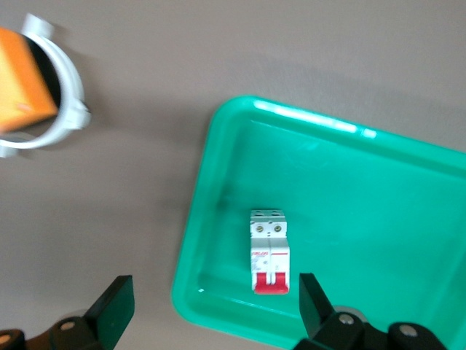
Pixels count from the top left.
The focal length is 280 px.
planar end effector move to the green tray at (371,200) = Right 161 mm; up 17 mm
the white circuit breaker at (267,224) from gripper fingertips = 119 mm
forward gap from the gripper tips along the gripper's axis to the green tray at (371,200) = 142 mm
